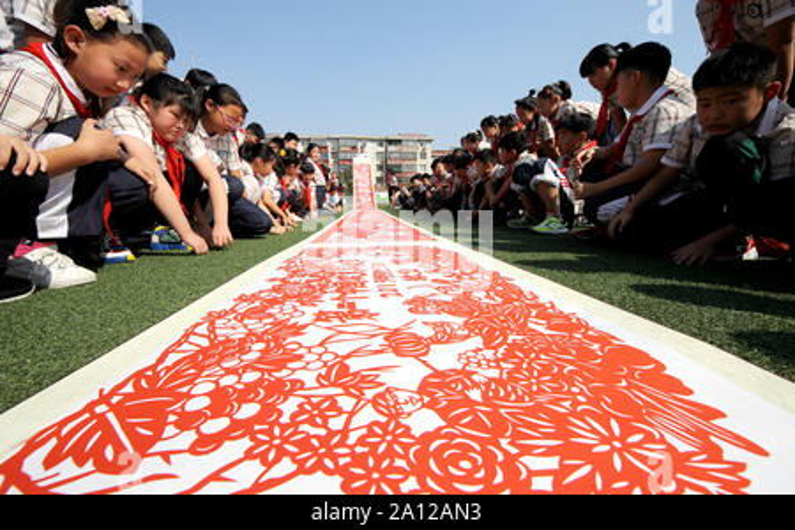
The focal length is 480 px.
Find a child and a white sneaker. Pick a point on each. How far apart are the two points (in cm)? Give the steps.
Child: at (636, 133), depth: about 173.6 cm
White sneaker: at (50, 269), depth: about 119.7 cm
Offset in the image plane: about 178.2 cm
Depth offset = 173.6 - 119.7 = 53.9 cm
Distance = sqrt(offset in the image plane^2 + depth offset^2) = sqrt(178.2^2 + 53.9^2) = 186.2 cm
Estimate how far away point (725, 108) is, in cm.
132.0
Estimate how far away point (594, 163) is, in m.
2.019
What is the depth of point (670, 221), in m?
1.593
